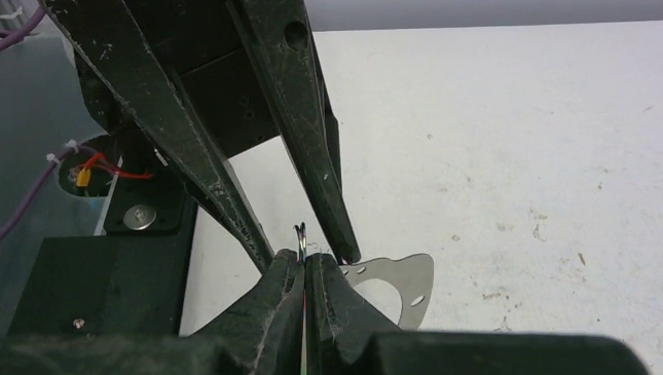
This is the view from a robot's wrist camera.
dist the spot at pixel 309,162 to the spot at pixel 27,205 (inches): 15.8
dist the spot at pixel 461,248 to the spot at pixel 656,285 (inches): 6.4
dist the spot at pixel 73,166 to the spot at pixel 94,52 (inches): 14.9
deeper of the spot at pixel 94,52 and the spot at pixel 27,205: spot at pixel 27,205
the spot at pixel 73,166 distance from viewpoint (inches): 18.0
